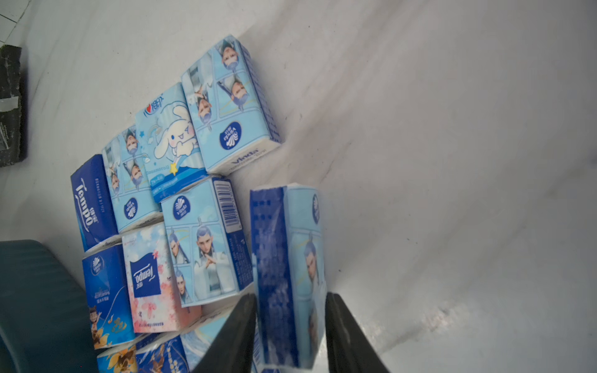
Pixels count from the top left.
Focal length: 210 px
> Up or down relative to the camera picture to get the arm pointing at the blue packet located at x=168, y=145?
up
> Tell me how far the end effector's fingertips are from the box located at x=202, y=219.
around 0.080m
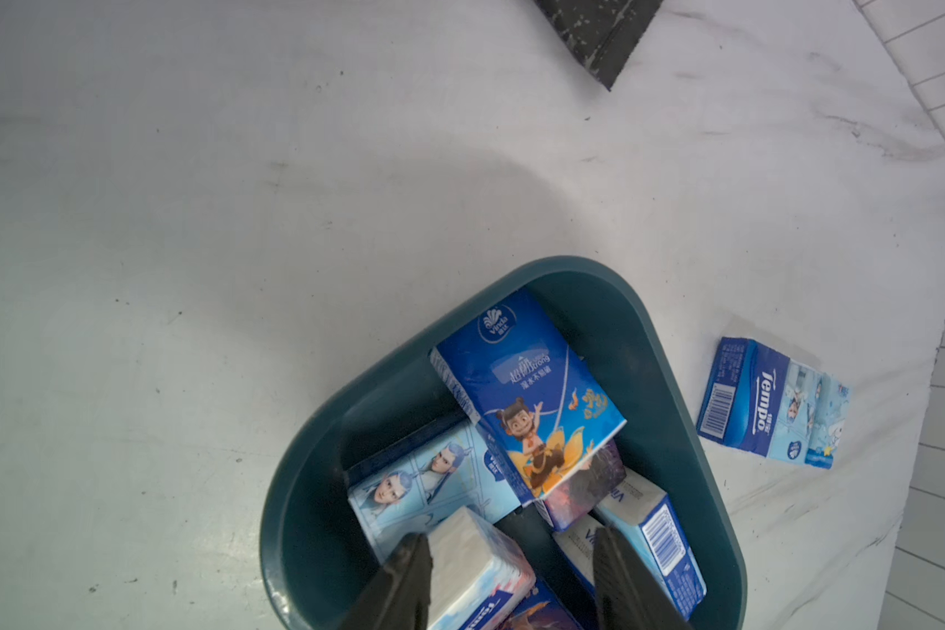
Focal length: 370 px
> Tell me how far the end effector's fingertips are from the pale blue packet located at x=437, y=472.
around 0.073m
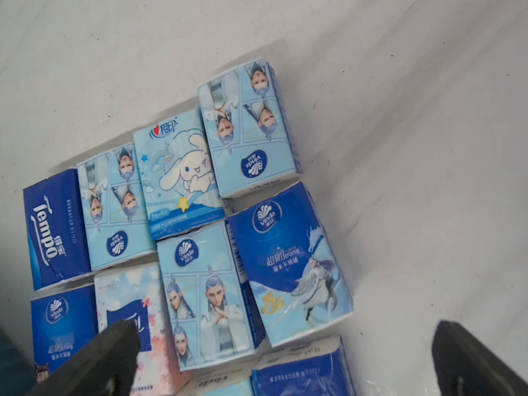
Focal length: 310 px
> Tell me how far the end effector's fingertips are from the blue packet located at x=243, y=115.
around 0.130m
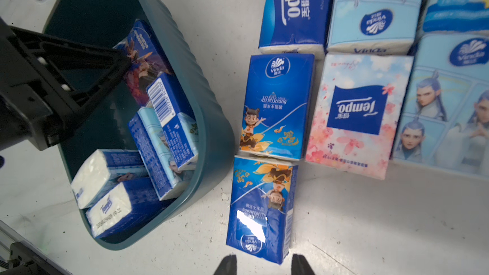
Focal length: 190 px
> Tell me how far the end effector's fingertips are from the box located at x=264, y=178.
around 0.064m
